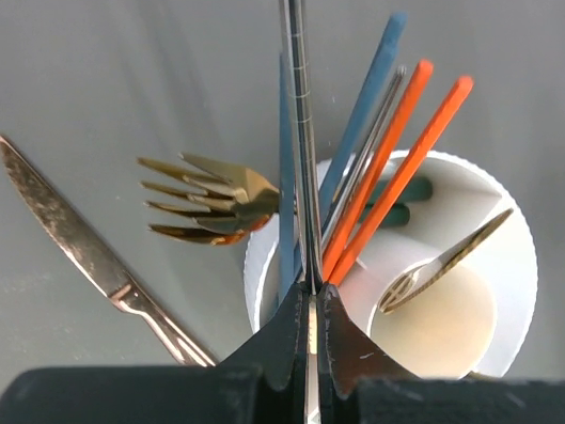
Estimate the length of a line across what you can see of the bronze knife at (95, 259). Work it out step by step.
True span ≈ 2.1 cm
Endpoints: (82, 272), (108, 247)
Span in the image = √((108 − 82)² + (272 − 247)²) = 36 px
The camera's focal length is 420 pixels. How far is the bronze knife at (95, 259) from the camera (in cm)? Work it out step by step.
Depth = focal length × true span / span in the image = 420 × 2.1 / 36 = 24.5 cm
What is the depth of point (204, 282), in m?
0.27
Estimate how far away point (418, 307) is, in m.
0.20
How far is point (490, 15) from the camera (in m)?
0.28
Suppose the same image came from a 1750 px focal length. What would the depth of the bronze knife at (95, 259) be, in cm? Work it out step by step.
Depth = focal length × true span / span in the image = 1750 × 2.1 / 36 = 102.1 cm
